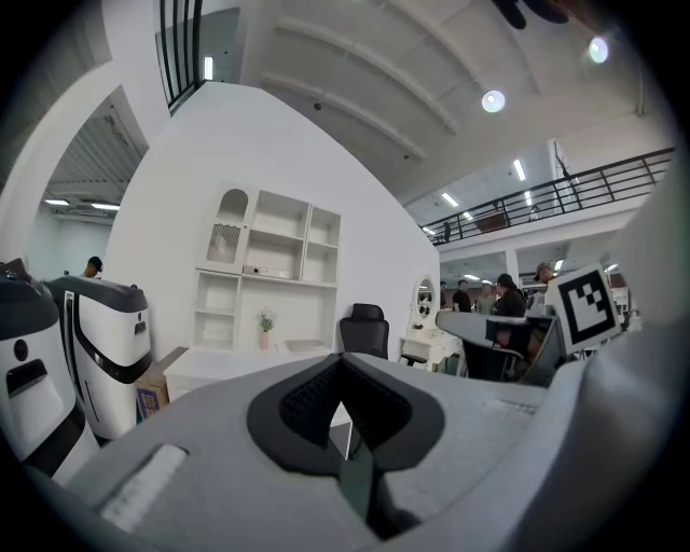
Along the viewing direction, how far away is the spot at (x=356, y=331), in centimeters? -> 150.8 cm
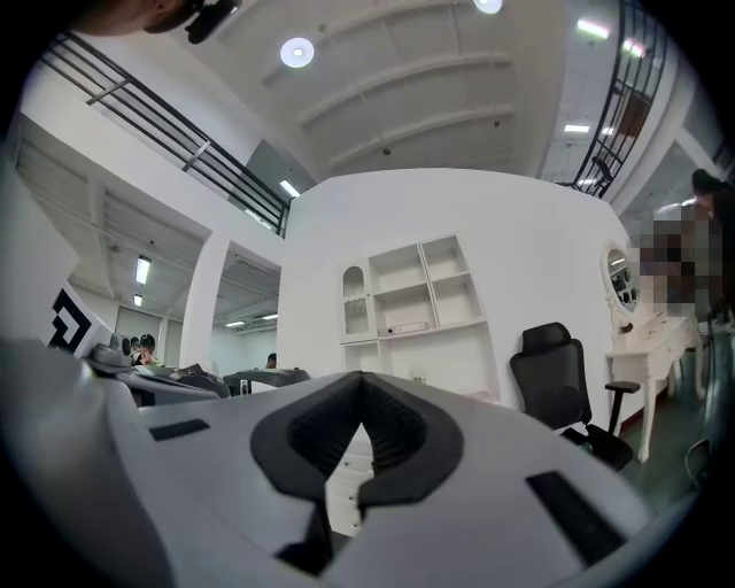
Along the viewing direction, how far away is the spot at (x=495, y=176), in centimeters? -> 143.4 cm
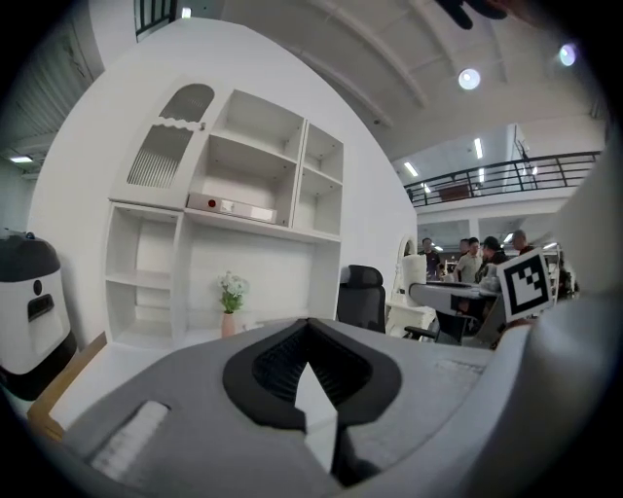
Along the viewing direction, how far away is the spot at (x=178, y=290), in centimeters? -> 42.1 cm
